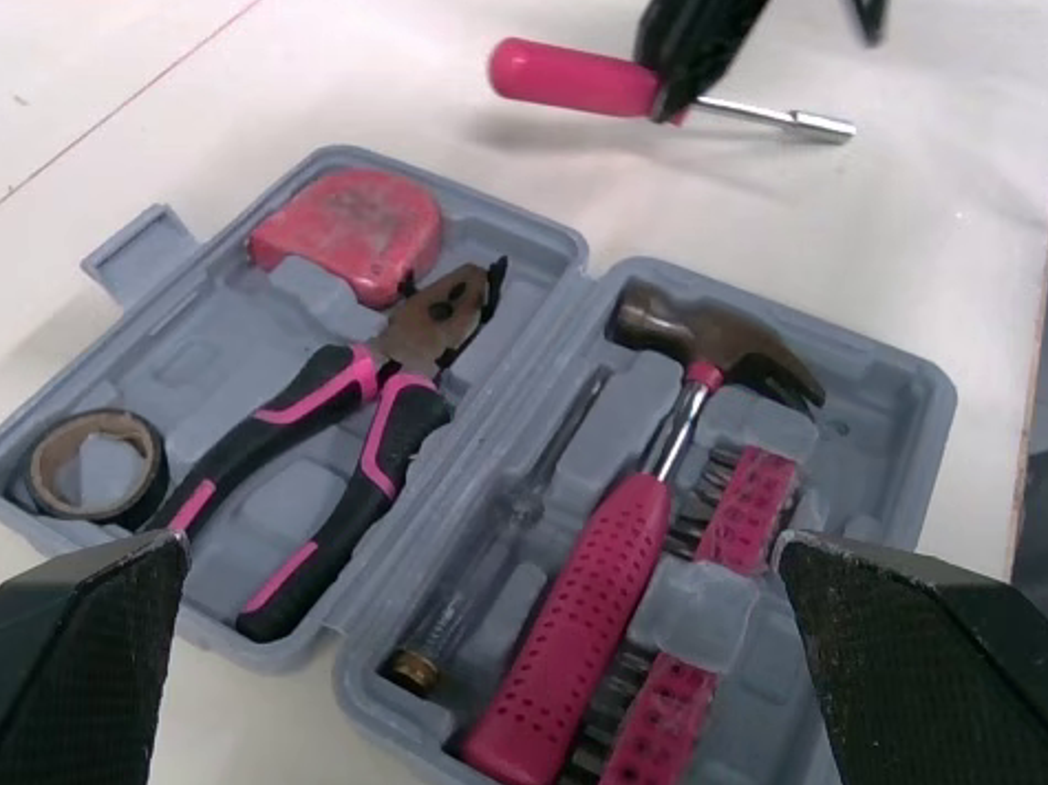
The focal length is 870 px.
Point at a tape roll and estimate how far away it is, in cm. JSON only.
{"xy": [60, 444], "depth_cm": 26.4}
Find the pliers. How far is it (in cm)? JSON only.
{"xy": [437, 318], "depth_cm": 29.4}
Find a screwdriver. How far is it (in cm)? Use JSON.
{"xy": [535, 73], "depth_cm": 33.3}
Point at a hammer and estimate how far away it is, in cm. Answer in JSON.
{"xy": [517, 746], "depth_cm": 20.8}
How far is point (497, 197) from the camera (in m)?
0.353
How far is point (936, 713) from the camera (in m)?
0.074
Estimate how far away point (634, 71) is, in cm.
34.4
